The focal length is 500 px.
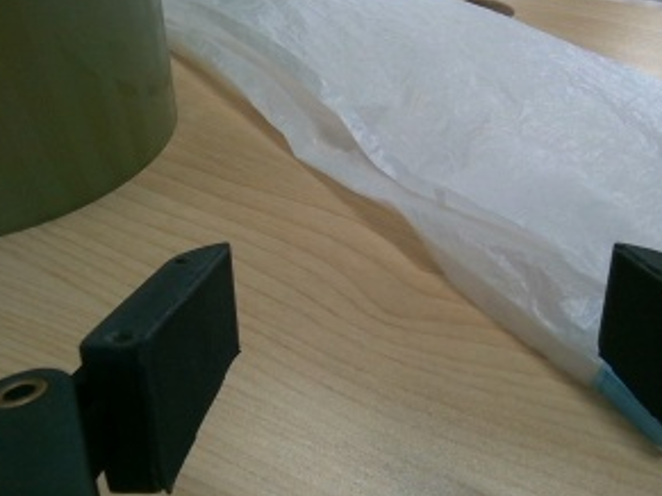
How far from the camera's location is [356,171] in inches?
9.11

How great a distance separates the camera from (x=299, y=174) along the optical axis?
23.1 centimetres

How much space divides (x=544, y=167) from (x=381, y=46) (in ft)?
0.511

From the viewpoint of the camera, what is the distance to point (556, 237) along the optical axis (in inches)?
7.62

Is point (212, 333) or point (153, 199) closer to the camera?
point (212, 333)

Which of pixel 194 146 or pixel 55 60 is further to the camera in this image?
pixel 194 146

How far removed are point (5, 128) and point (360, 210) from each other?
0.435ft

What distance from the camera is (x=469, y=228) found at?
0.195 m

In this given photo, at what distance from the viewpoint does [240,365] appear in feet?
0.531

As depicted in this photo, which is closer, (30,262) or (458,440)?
(458,440)

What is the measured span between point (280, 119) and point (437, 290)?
136 mm

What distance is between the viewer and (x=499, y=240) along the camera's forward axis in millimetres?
187

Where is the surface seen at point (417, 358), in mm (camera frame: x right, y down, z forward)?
(29, 36, 161)

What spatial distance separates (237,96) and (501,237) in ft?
0.568

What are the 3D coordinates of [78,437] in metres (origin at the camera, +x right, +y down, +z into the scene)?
(-0.027, 0.021, 0.056)

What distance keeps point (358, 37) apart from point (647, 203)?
22.0 centimetres

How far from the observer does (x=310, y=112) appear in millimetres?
271

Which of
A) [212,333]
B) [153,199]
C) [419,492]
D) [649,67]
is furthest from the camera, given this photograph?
[649,67]

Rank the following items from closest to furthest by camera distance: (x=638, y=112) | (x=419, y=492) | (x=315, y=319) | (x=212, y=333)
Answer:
(x=212, y=333)
(x=419, y=492)
(x=315, y=319)
(x=638, y=112)

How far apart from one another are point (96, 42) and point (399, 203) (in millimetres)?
131

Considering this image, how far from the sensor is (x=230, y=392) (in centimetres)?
15.5

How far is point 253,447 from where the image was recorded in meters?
0.143

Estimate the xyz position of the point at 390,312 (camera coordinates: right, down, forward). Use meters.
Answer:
(0.021, 0.023, 0.174)
